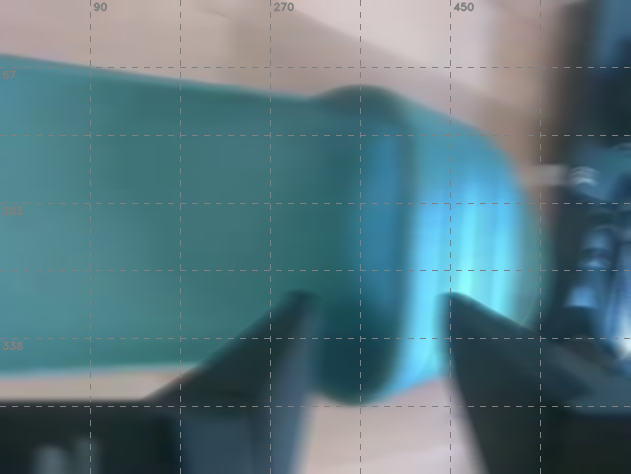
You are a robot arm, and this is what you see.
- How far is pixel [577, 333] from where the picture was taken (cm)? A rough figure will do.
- 26 cm
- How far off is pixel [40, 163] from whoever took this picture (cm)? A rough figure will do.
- 13 cm
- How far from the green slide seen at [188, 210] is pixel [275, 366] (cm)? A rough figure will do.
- 10 cm
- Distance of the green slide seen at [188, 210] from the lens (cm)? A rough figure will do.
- 15 cm
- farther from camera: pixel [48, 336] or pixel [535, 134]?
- pixel [535, 134]
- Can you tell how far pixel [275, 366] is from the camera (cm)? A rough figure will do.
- 6 cm
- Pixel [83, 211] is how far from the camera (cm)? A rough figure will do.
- 14 cm
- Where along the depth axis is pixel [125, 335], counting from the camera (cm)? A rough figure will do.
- 15 cm
